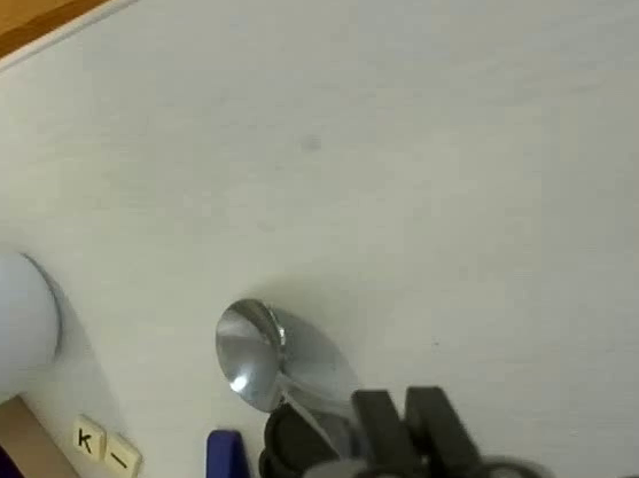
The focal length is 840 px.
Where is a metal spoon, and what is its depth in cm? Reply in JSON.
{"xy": [250, 328], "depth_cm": 32.0}
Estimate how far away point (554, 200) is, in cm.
23.7
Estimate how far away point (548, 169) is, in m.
0.235
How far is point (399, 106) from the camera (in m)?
0.256
